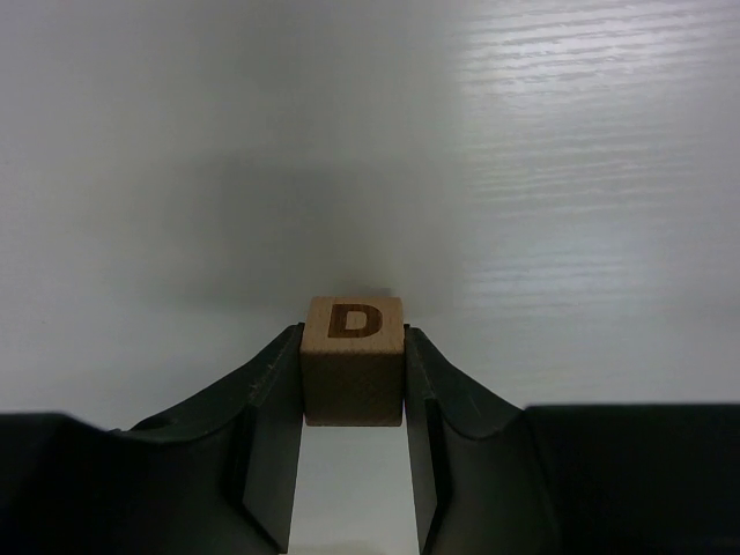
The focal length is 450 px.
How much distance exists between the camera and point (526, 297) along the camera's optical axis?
0.152 meters

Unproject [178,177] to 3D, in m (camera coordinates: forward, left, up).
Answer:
(0.143, 0.062, 0.032)

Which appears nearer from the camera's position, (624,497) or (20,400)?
(624,497)

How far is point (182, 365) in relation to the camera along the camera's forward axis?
0.574ft

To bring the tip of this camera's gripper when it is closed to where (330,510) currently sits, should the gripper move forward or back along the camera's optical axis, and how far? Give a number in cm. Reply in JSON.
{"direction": "forward", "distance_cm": 5.6}

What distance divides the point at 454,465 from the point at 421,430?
0.118 ft

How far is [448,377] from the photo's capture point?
0.317ft

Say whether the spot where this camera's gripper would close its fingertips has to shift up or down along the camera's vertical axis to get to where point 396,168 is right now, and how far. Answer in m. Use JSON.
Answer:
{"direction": "up", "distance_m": 0.052}

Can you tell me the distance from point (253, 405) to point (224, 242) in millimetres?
82

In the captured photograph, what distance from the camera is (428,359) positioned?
4.30 inches

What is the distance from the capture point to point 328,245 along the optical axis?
0.149 m

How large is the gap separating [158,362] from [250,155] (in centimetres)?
9.1

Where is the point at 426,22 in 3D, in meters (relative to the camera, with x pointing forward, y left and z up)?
(0.119, -0.014, 0.068)

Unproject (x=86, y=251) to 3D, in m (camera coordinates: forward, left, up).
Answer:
(0.156, 0.100, 0.009)

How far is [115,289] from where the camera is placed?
162 mm

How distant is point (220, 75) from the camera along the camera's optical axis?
12.9 cm

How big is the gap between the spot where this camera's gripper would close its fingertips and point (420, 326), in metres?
0.025

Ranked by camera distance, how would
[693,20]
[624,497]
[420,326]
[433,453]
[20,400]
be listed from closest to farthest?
1. [624,497]
2. [433,453]
3. [693,20]
4. [420,326]
5. [20,400]

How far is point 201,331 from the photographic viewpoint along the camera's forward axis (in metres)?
0.167

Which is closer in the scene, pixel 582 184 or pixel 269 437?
pixel 269 437

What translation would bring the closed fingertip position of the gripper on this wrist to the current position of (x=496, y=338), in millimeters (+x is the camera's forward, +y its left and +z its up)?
(11, -50, -3)

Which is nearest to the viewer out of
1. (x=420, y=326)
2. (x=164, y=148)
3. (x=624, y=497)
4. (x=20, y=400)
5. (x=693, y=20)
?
(x=624, y=497)

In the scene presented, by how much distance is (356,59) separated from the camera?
4.90 inches

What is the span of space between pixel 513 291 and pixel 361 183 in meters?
0.062

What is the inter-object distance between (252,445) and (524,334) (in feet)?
0.357

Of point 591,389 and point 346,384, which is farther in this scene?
point 591,389

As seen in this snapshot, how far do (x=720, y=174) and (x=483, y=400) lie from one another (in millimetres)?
108
